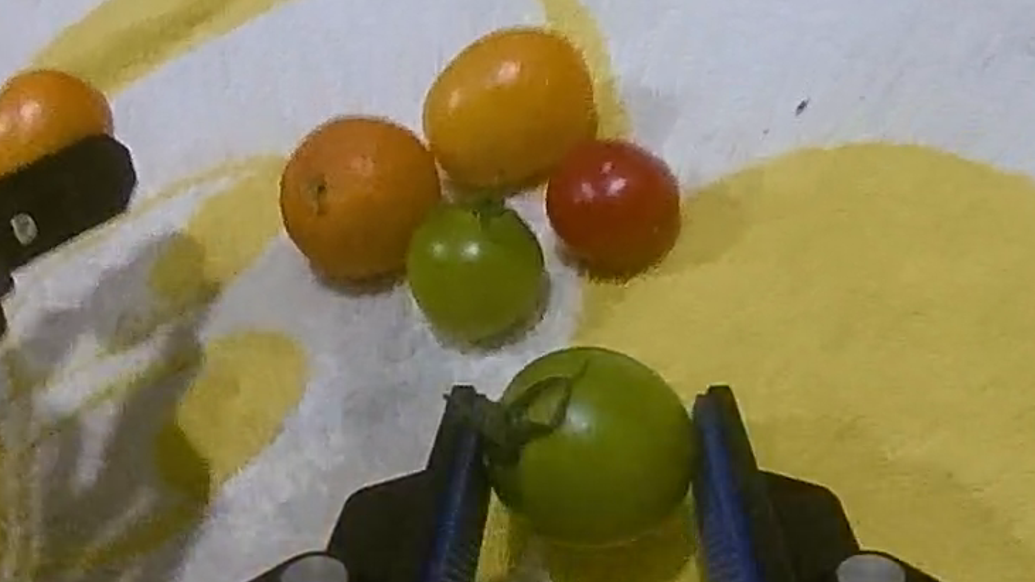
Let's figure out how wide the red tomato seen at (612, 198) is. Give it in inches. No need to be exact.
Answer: around 1 inch
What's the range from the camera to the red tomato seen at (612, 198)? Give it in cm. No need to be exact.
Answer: around 18 centimetres
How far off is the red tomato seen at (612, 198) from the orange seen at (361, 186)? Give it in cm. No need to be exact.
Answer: around 5 centimetres
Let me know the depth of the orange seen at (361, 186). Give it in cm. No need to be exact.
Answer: around 19 centimetres
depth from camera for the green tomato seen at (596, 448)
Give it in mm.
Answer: around 113 millimetres
